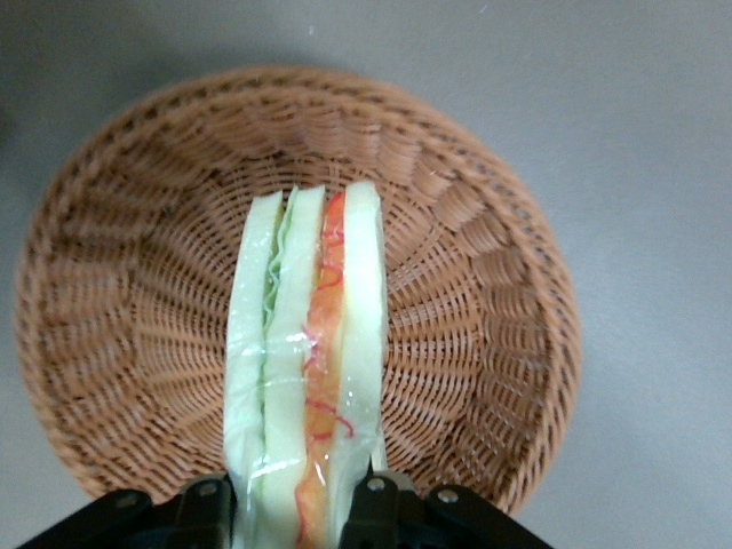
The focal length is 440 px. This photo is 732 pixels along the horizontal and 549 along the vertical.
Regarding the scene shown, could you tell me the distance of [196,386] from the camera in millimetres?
280

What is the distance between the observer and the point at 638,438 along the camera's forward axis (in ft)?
0.95

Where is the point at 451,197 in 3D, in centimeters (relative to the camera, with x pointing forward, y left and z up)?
(22.4, -4.1, 4.2)

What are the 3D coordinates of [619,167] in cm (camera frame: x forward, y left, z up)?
(24.8, -14.1, 6.3)

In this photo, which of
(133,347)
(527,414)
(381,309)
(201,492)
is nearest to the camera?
(201,492)

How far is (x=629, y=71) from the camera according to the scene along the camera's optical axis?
23.5 centimetres

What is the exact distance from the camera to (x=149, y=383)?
0.935 ft

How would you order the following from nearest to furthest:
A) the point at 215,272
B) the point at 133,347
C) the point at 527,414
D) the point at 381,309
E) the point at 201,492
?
1. the point at 201,492
2. the point at 381,309
3. the point at 527,414
4. the point at 215,272
5. the point at 133,347

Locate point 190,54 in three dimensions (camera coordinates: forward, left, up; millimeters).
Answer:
(245, 99, 125)

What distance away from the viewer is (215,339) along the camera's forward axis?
0.27m

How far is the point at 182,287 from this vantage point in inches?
10.39

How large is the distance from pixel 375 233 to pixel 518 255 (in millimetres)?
96

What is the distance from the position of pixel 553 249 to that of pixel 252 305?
141 mm

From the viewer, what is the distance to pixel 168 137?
210 millimetres

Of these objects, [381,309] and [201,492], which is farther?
[381,309]

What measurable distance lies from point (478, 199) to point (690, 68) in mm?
142

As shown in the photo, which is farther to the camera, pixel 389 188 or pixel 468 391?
pixel 468 391

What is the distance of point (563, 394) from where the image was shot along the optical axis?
22.0cm

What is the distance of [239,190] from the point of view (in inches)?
9.75

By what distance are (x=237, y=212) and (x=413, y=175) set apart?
0.10m

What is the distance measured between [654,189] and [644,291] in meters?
0.06

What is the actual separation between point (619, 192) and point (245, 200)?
212 millimetres

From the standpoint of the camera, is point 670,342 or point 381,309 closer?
point 381,309
